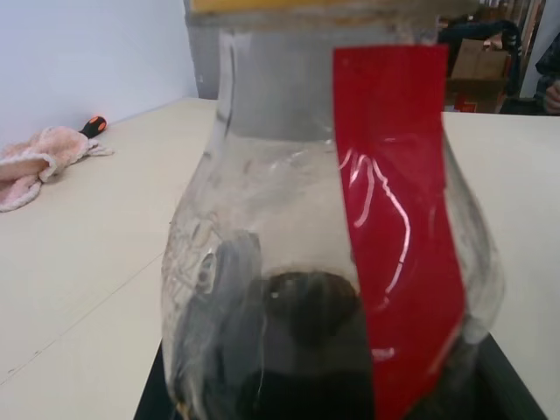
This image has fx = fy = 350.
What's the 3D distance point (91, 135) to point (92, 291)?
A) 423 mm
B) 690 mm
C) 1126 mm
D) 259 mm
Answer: A
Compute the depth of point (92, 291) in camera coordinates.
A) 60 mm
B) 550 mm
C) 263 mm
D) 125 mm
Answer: C
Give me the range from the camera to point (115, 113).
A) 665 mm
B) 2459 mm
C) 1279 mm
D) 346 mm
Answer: A
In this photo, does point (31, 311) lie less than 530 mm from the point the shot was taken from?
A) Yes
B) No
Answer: A
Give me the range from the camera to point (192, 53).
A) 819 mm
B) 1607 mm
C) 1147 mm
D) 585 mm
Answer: A
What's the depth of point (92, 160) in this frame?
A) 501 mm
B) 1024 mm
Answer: A
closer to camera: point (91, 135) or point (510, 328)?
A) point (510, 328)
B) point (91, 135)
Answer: A
